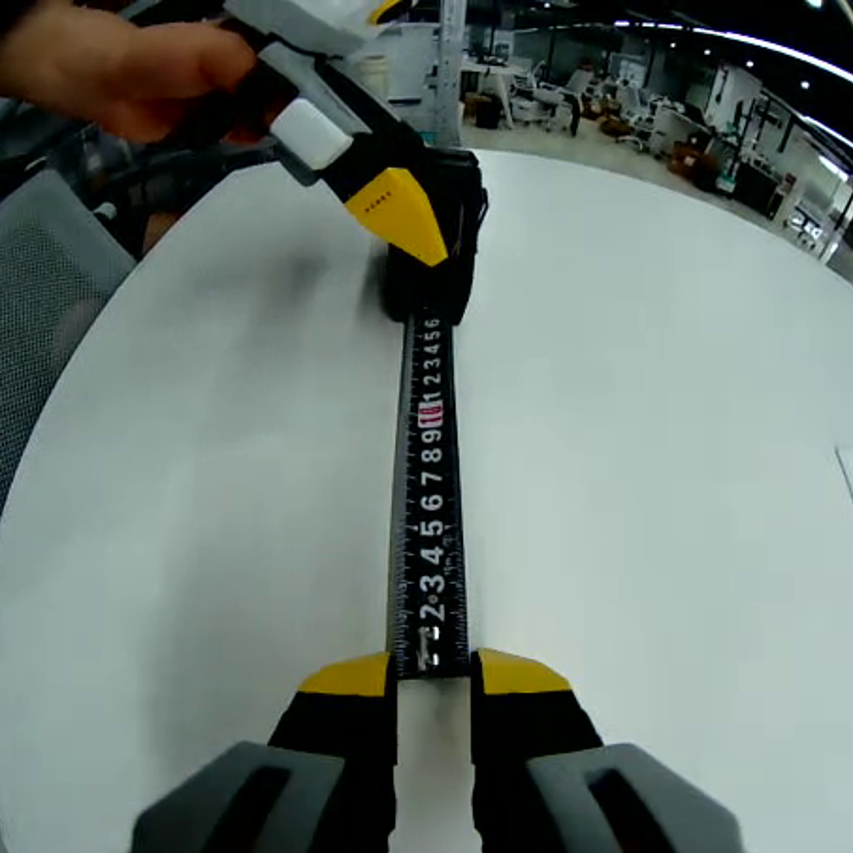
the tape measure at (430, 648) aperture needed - 0.9 inches
